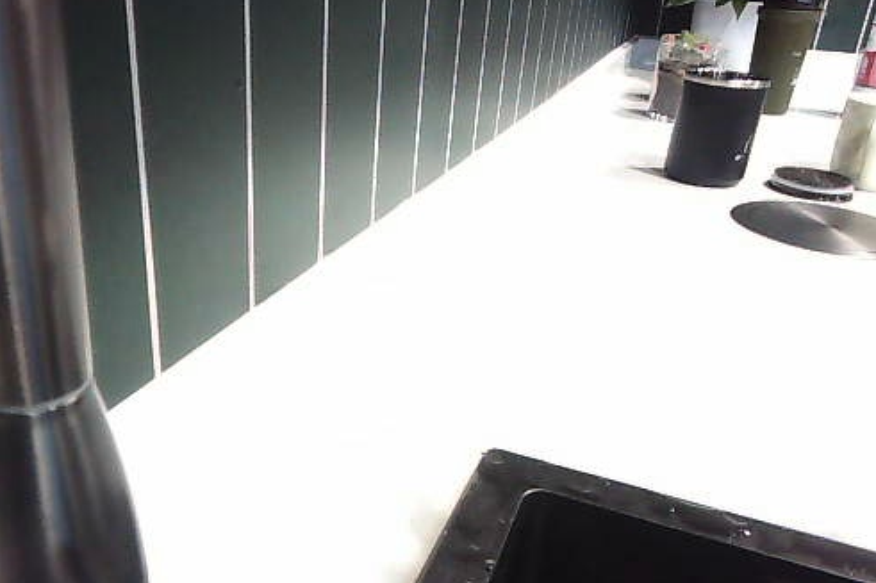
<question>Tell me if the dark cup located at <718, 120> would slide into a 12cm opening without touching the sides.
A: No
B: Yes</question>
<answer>B: Yes</answer>
